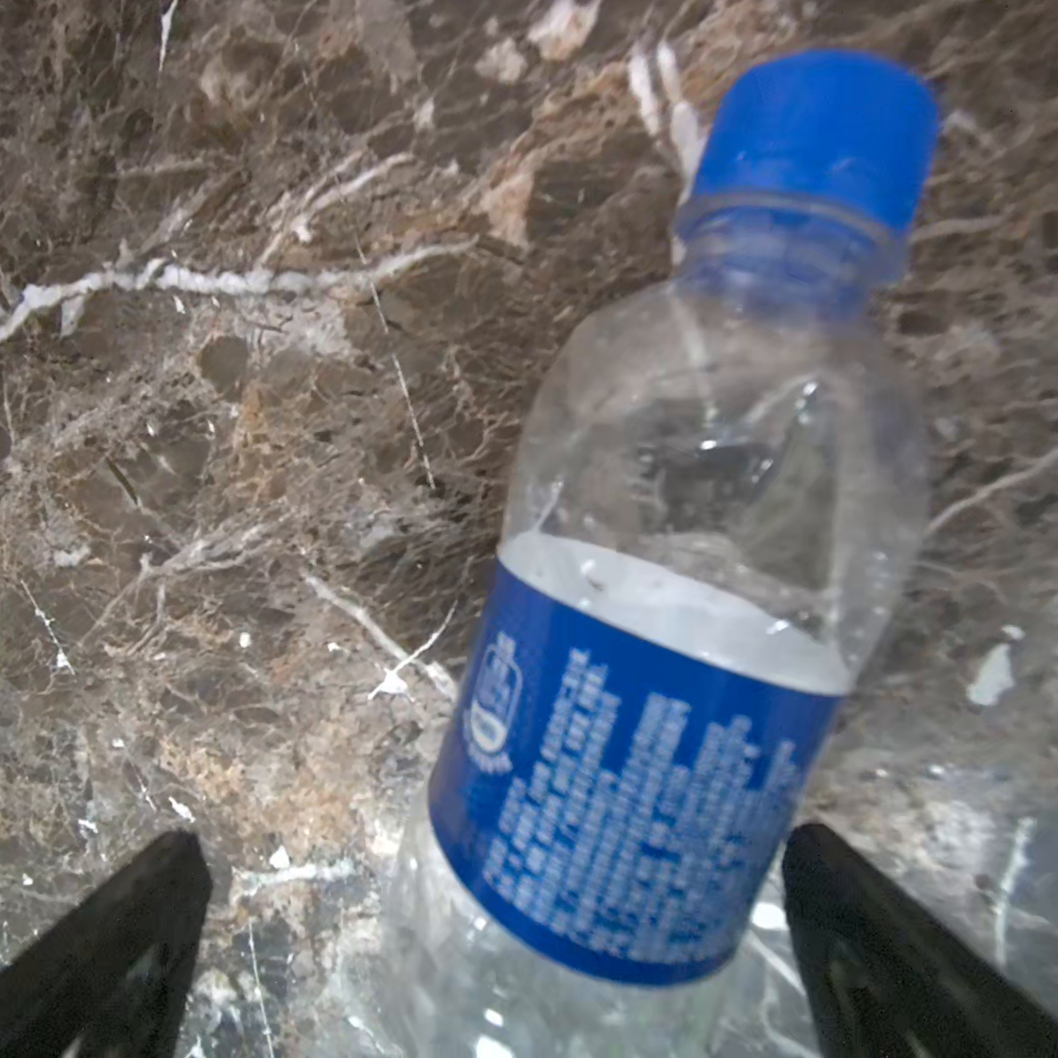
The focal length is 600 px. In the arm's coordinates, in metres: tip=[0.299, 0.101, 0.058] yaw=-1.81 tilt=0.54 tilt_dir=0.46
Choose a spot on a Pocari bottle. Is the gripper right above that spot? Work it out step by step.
Pocari bottle: at (587, 759)
Where the gripper would land: (487, 860)
Gap right in the image: about 0.018 m
Gap up in the image: about 0.023 m
Image right, in the arm's axes = (cos(yaw), sin(yaw)) = (cos(-1.81), sin(-1.81)) = (-0.237, -0.972)
Image up, in the arm's axes = (-sin(yaw), cos(yaw)) = (0.972, -0.237)
Move = gap right * image right + gap up * image up = 0.018 * (-0.237, -0.972) + 0.023 * (0.972, -0.237) = (0.018, -0.023) m
New position = tip + move = (0.299, 0.101) + (0.018, -0.023) = (0.317, 0.078) m
Distance to move = sqrt(0.018^2 + (-0.023)^2) = 0.029 m
Lined up (within 0.02 m)? 0.029 >= 0.02, so no
